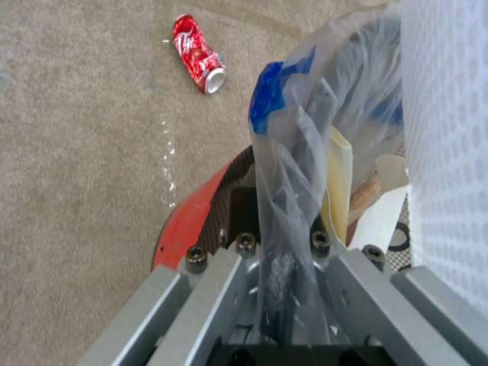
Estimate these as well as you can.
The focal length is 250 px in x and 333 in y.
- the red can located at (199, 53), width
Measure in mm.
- 61 millimetres
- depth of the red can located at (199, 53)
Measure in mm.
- 525 millimetres
